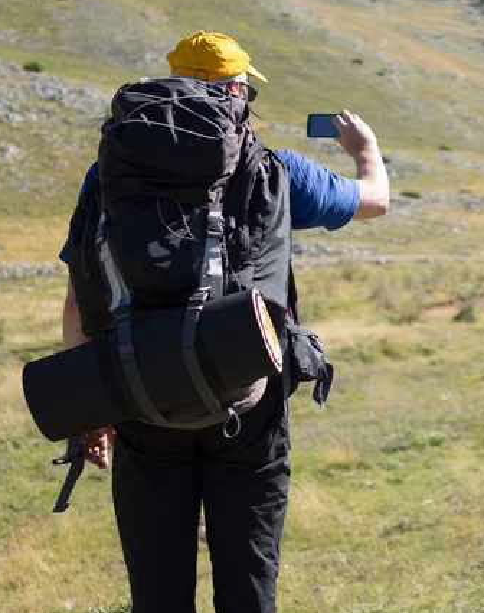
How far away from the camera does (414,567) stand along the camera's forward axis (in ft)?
16.4

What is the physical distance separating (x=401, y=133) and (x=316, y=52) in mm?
12123

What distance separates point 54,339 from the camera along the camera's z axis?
569 inches

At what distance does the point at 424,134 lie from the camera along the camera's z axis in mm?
55653

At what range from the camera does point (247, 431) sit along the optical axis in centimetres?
227

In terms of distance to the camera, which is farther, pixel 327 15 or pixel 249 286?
pixel 327 15

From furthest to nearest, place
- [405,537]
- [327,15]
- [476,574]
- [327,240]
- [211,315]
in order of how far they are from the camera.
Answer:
[327,15], [327,240], [405,537], [476,574], [211,315]

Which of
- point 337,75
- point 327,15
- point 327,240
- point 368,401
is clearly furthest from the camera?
point 327,15

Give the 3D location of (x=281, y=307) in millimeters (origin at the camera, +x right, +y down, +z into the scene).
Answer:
(100, 4, 2189)

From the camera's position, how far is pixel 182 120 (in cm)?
215

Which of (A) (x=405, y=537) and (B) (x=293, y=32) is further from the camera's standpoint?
(B) (x=293, y=32)

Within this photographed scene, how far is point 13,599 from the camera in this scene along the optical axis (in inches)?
189

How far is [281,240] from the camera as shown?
2211 mm

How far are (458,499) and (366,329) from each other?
8.50 m

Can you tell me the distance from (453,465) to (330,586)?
2889 mm

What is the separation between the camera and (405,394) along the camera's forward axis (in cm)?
1034

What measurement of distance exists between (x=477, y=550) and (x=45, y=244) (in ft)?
79.7

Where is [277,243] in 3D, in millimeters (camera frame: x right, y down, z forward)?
(90, -160, 2207)

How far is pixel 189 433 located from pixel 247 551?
35cm

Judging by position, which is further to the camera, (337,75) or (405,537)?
(337,75)

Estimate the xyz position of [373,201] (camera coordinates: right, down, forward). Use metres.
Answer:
(0.39, -0.31, 2.59)

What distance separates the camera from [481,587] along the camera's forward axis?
451 cm

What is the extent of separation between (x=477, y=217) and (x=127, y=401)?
34.7 m
